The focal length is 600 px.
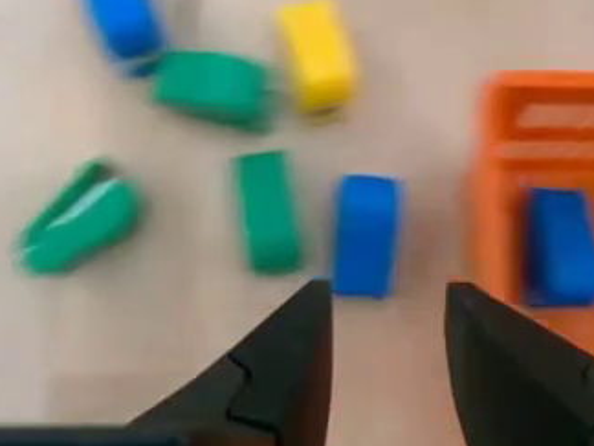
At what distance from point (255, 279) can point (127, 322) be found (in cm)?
4.3

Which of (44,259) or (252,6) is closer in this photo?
(44,259)

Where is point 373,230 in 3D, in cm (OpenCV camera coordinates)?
(2.3, 0.2, 17.9)

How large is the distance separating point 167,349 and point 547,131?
0.136 meters

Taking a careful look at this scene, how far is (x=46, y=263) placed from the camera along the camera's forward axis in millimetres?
182

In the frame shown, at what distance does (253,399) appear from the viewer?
0.064 meters

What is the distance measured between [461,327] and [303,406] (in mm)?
35

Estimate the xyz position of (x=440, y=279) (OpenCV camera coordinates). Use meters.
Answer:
(0.049, 0.019, 0.198)

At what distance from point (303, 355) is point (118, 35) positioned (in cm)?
14.4

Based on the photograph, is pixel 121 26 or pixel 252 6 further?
pixel 252 6

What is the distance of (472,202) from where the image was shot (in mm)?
200

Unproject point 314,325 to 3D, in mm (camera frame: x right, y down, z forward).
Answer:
(3, 15, 85)

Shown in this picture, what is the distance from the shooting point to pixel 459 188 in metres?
0.201

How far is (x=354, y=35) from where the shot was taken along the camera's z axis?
20.6 centimetres

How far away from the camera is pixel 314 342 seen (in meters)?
0.080

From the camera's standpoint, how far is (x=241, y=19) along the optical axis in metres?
0.207

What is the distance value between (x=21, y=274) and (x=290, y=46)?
0.113 metres

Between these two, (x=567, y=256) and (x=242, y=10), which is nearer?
(x=567, y=256)

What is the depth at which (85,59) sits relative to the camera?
20.5 cm

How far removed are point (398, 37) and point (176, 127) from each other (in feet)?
0.272

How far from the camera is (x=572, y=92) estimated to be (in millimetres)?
149
